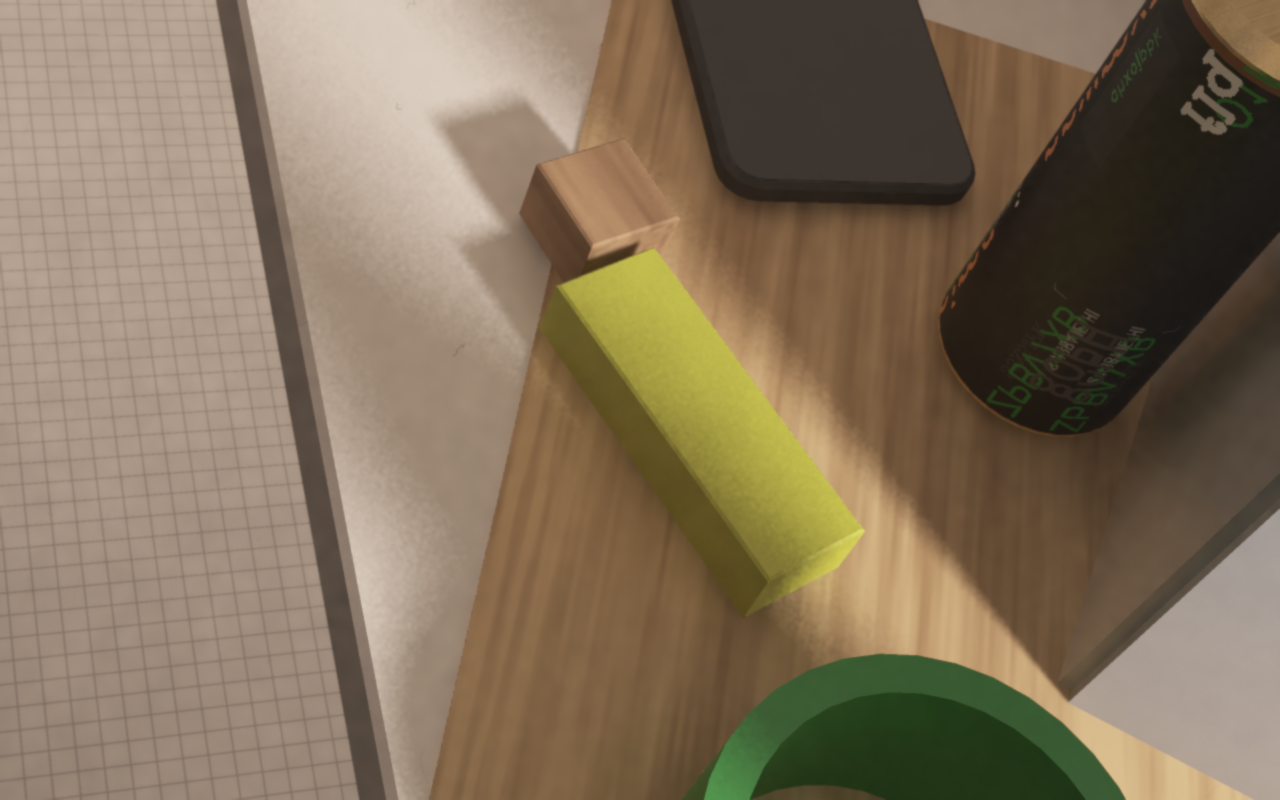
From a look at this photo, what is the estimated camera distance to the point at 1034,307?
44.9 centimetres

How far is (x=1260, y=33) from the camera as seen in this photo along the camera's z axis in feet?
1.233

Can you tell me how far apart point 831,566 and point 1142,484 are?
8.0 cm

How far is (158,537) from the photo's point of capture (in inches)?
43.33

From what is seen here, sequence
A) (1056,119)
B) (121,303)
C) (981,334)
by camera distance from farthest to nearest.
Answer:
1. (121,303)
2. (1056,119)
3. (981,334)

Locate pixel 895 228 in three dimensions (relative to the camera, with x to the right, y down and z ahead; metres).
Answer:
(0.067, -0.045, 0.507)

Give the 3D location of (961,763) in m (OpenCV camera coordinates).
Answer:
(0.065, 0.074, 0.394)

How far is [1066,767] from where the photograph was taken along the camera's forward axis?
14.79 inches

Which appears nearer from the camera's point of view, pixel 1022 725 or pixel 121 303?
pixel 1022 725

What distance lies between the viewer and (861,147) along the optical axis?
508mm

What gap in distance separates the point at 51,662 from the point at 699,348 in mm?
701

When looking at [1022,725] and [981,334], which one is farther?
[981,334]

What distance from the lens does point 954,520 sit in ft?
1.513

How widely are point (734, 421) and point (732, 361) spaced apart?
16mm

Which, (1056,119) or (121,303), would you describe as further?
(121,303)

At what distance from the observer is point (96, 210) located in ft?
3.966

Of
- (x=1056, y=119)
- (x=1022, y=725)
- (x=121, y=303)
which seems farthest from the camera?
(x=121, y=303)

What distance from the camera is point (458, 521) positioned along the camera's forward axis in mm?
426

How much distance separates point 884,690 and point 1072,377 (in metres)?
0.117

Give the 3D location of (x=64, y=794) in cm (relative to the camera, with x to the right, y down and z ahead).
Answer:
(-29.9, 20.5, 100.8)

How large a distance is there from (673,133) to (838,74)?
51 mm

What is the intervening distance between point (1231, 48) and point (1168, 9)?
0.062 ft

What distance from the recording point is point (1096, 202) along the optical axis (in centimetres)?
42.1
